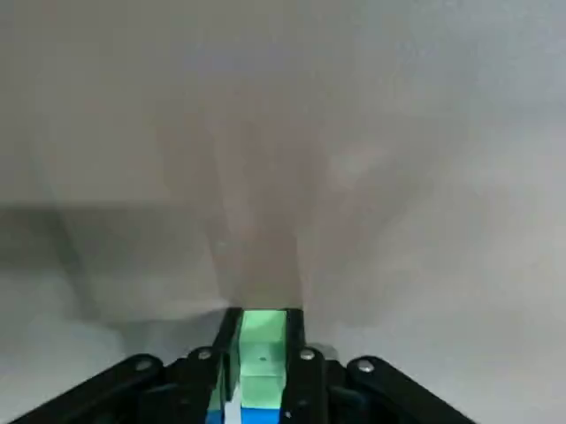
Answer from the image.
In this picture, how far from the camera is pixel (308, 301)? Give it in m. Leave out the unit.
0.146
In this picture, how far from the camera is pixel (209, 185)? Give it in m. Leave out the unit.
0.129
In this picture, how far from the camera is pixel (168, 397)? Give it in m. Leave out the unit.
0.081
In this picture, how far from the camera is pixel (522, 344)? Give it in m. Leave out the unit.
0.149
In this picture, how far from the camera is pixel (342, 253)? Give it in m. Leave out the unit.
0.137
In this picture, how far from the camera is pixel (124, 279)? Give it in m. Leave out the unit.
0.148
